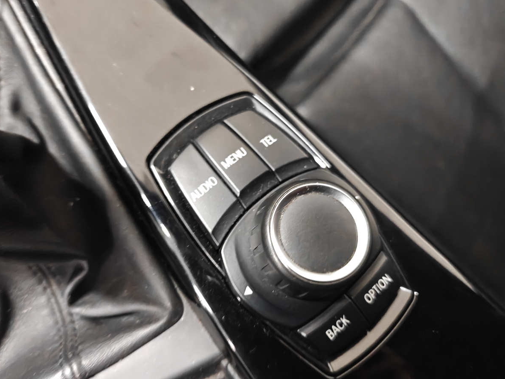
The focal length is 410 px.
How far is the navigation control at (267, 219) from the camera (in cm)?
16.3
